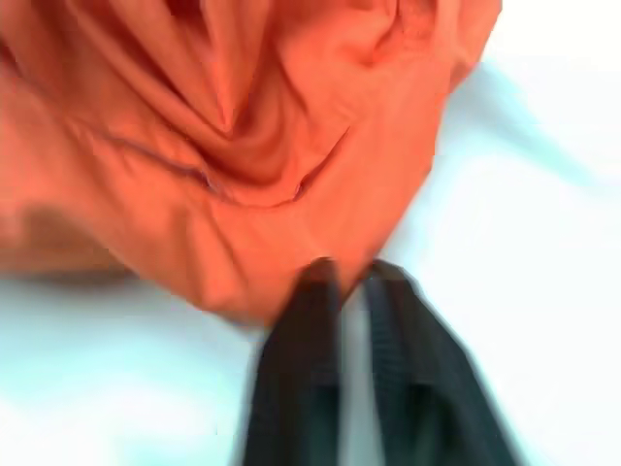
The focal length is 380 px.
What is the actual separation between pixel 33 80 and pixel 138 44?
0.085 ft

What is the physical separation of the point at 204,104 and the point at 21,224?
52 mm

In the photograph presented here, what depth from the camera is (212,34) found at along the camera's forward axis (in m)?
0.094

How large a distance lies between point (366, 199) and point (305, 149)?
2.7 cm

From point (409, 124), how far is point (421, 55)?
2.3 centimetres

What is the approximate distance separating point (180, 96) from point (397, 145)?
61 millimetres

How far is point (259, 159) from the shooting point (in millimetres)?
112

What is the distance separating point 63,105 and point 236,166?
4.6 cm

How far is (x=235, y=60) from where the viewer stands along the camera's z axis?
99 mm

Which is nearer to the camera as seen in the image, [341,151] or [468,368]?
[468,368]

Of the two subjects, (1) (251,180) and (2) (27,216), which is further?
(1) (251,180)

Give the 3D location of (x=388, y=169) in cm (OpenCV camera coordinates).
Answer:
(2.3, -1.8, 10.6)

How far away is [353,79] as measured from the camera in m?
0.116

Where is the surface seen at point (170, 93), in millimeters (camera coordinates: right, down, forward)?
(-36, -37, 100)

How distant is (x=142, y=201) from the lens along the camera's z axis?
0.089 metres

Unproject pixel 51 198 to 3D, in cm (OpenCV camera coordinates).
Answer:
(-5.3, -0.7, 7.7)

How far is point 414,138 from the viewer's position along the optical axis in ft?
0.358

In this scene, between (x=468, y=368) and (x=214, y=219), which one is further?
(x=214, y=219)

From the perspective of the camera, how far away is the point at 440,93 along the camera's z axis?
0.366 ft

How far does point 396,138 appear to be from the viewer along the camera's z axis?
0.356ft

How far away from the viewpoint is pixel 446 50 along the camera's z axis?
11.2 centimetres
